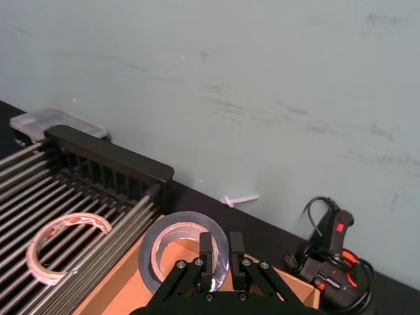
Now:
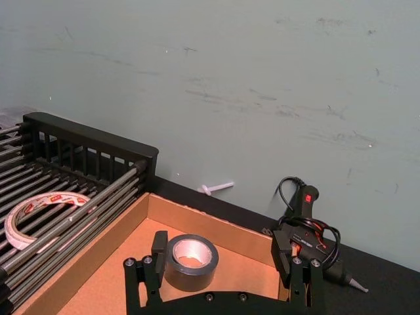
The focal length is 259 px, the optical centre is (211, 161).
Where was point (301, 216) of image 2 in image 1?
[329, 251]
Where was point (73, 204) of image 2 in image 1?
[92, 225]
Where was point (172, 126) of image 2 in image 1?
[192, 135]
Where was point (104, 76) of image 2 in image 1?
[120, 80]
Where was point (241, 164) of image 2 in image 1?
[266, 179]
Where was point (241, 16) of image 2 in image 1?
[265, 13]
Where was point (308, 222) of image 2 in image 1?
[336, 258]
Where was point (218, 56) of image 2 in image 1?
[239, 61]
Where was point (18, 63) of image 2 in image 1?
[42, 66]
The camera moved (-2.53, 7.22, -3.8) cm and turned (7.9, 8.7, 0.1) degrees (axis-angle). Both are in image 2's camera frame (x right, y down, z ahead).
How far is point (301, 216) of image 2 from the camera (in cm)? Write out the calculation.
In image 1: (329, 251)
Lens distortion: small
Without the rotation = (329, 251) rotated by (-7.9, -8.7, -0.1) degrees = (290, 287)
Shift in y = 287 - 216 = 71 px
Pixels from centre = 287 - 161 = 126 px
Depth = (focal length * move down - pixels from centre * move ahead) / shift = (259 * 7.22 - 126 * (-3.8)) / 71 = (1869.98 - (-478.8)) / 71 = 2348.78 / 71 = 33.1 cm
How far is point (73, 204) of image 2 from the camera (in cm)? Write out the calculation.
In image 1: (92, 225)
Lens distortion: small
Without the rotation = (92, 225) rotated by (-7.9, -8.7, -0.1) degrees = (33, 273)
Shift in y = 273 - 204 = 69 px
Pixels from centre = 273 - 161 = 112 px
Depth = (focal length * move down - pixels from centre * move ahead) / shift = (259 * 7.22 - 112 * (-3.8)) / 69 = (1869.98 - (-425.6)) / 69 = 2295.58 / 69 = 33.3 cm
